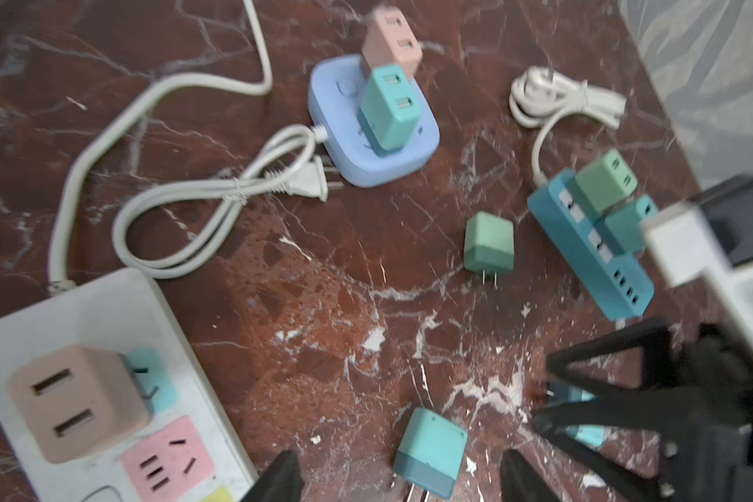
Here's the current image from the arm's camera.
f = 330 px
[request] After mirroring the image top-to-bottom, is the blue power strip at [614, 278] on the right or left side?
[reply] Right.
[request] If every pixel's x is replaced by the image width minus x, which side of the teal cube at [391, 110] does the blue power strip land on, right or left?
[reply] Left.
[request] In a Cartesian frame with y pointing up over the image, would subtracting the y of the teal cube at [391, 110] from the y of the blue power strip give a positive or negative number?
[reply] Negative.
